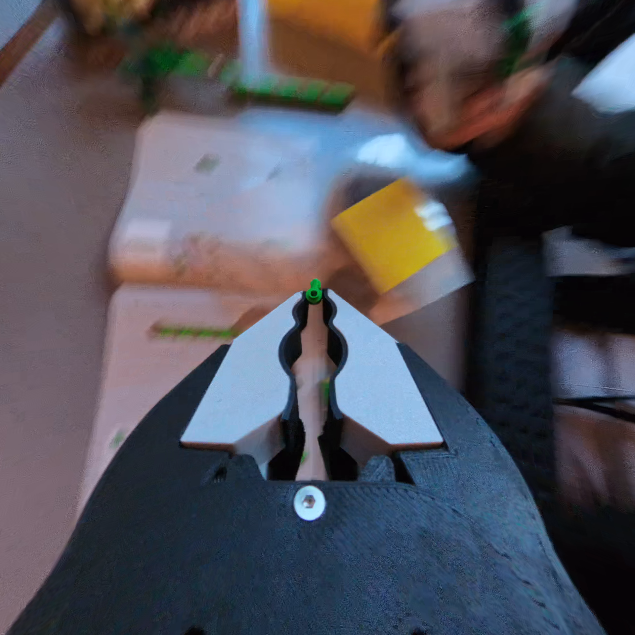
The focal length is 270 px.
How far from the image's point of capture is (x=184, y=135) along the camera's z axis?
10.89 inches

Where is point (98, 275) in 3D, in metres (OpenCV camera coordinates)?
(-0.186, -0.035, 0.227)

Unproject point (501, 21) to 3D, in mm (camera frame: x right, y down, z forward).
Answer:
(64, -103, 93)

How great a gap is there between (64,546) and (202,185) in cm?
30.7

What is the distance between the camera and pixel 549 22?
91 millimetres

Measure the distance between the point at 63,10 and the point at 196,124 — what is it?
0.127 m

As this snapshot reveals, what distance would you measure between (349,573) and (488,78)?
0.250 metres

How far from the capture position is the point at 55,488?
0.189 metres

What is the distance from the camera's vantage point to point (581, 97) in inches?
9.31

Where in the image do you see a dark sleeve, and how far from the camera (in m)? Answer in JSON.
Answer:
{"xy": [549, 165], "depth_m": 0.261}

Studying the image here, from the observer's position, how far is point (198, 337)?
0.230m

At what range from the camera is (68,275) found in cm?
22.2

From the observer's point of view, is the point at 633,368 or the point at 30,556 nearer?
the point at 30,556

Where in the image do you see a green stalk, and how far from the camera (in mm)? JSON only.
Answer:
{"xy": [292, 89], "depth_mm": 302}

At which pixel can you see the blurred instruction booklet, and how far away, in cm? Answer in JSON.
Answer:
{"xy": [213, 206], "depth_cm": 26.3}

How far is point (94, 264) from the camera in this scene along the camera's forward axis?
0.748 feet

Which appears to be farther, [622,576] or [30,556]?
[622,576]

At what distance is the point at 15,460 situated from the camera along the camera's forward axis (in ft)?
0.617

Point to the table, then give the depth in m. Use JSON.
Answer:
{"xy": [51, 240], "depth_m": 0.226}

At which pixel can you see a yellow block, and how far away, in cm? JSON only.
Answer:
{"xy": [391, 233], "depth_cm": 23.4}

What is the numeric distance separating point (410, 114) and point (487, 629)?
230mm
